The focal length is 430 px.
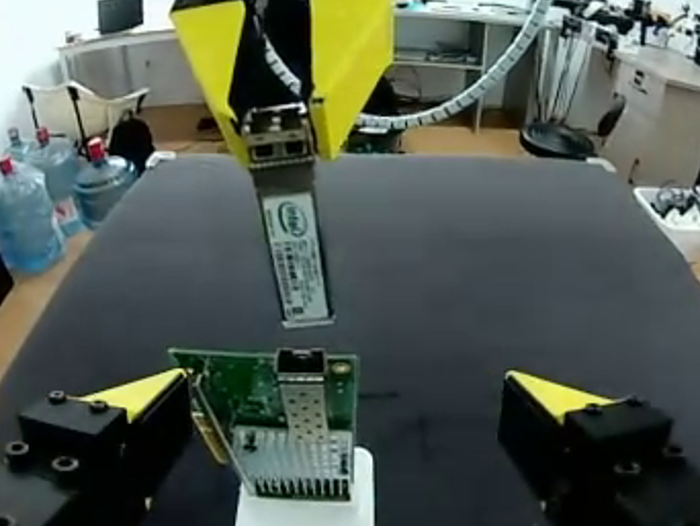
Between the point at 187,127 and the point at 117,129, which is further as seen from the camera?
the point at 187,127

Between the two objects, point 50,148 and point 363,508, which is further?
point 50,148

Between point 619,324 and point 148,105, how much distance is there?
336.9 cm

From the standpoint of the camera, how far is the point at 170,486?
0.235 metres

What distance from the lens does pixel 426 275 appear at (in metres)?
0.396

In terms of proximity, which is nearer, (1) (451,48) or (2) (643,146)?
(2) (643,146)

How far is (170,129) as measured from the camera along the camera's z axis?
103.03 inches

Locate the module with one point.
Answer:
(293, 234)

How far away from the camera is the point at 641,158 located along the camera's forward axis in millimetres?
1528

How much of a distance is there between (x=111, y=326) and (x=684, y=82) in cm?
201.8

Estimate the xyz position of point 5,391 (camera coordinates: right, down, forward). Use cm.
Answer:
(-28.9, 11.9, 26.7)

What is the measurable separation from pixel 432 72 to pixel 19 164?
239.7 cm

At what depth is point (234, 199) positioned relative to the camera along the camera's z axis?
495 mm

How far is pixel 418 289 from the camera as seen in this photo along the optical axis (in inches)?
15.02

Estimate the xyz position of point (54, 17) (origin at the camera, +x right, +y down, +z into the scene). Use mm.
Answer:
(-1809, -1438, 1834)

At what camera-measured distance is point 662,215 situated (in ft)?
4.839

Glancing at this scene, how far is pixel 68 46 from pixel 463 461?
2777mm

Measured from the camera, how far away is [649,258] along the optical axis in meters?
0.402
